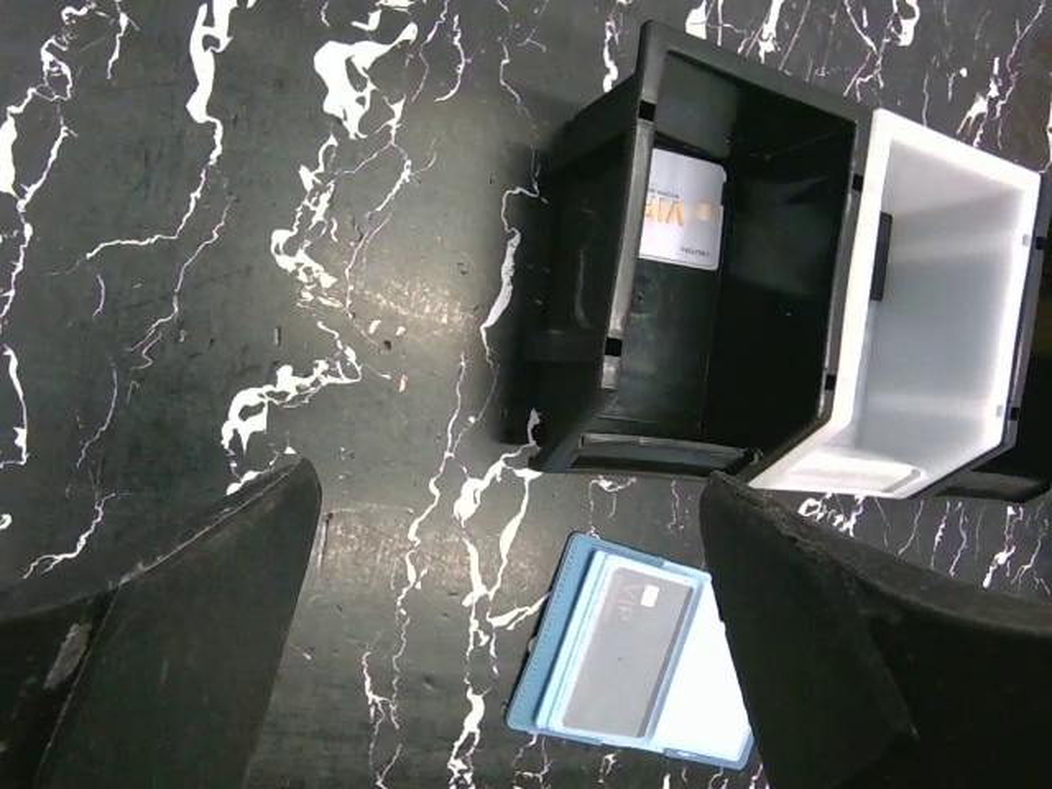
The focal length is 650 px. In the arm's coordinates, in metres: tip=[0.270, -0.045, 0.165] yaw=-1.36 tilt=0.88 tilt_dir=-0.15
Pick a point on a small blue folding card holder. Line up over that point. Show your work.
Small blue folding card holder: pixel (630, 669)
Going straight down, the gripper lands at: (377, 420)
Offset right in the picture ~ 0.129 m
Offset up in the picture ~ -0.135 m
Picture right, in the arm's axes = (cos(yaw), sin(yaw)) = (cos(-1.36), sin(-1.36)) = (0.209, -0.978)
Picture up, in the arm's axes = (-sin(yaw), cos(yaw)) = (0.978, 0.209)
Move = offset right * picture right + offset up * picture up = 0.129 * (0.209, -0.978) + (-0.135) * (0.978, 0.209) = (-0.105, -0.154) m
New position = tip + move = (0.270, -0.045) + (-0.105, -0.154) = (0.165, -0.199) m
Distance to move = sqrt((-0.105)**2 + (-0.154)**2) = 0.186 m
Lined up to begin with (within 0.02 m)? 0.186 >= 0.02, so no
